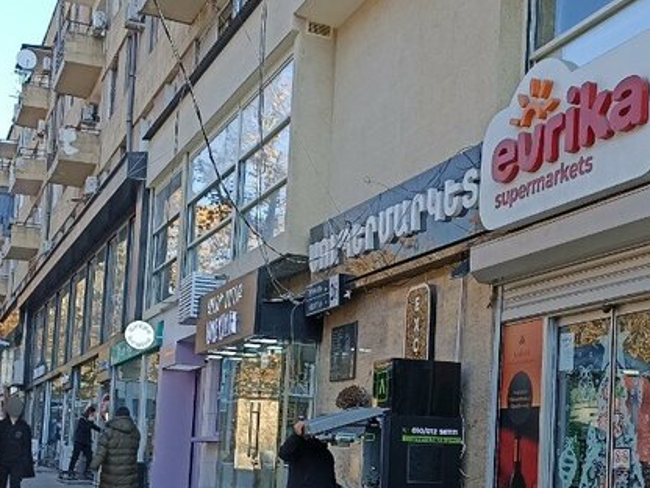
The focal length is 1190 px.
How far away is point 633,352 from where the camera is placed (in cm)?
911

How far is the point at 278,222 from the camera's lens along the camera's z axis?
17.4m

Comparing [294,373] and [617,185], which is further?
[294,373]

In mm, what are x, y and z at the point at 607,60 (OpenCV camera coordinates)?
(2168, -1406, 9173)

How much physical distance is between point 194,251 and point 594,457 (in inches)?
558

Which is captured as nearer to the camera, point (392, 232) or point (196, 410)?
point (392, 232)

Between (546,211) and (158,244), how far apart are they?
1742cm

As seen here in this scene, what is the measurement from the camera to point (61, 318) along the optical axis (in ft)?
140

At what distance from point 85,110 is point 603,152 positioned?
107 feet

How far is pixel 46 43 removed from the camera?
5800cm

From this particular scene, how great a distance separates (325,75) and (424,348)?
6.02 metres

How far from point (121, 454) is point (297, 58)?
19.7 feet

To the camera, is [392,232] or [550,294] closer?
[550,294]

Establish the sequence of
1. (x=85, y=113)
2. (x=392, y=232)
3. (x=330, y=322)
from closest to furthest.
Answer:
1. (x=392, y=232)
2. (x=330, y=322)
3. (x=85, y=113)

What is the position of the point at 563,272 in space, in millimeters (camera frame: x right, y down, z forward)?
(2032, 242, 10055)

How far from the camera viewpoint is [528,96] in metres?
10.4

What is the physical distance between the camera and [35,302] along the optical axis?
50.5 meters

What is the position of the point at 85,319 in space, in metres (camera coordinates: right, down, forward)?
(-7.13, 2.32, 36.47)

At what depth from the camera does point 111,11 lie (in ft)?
118

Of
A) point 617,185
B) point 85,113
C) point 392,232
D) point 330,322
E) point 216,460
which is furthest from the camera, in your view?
point 85,113

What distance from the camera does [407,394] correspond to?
36.5ft

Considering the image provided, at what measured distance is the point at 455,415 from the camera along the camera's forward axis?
442 inches

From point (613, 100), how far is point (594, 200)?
783mm
